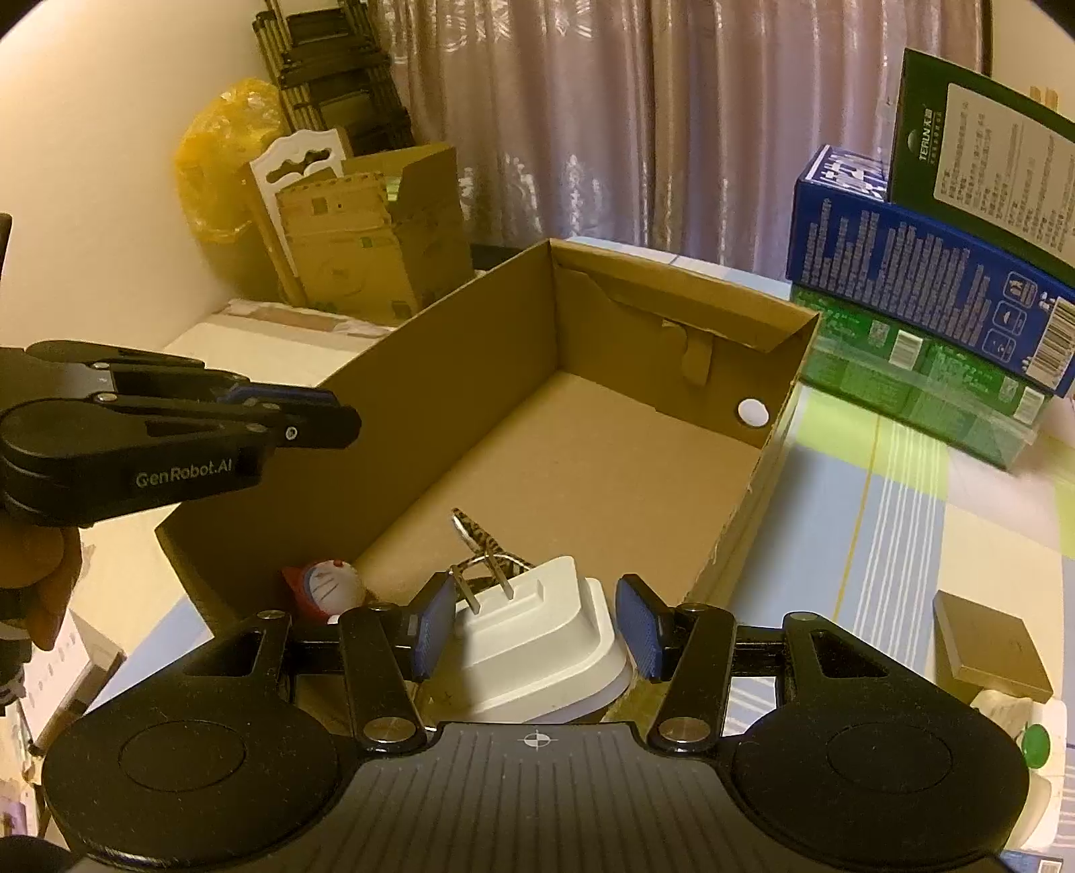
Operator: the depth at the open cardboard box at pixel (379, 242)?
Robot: 98.0 centimetres.
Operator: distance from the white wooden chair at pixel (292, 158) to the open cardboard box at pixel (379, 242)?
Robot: 47.7 centimetres.
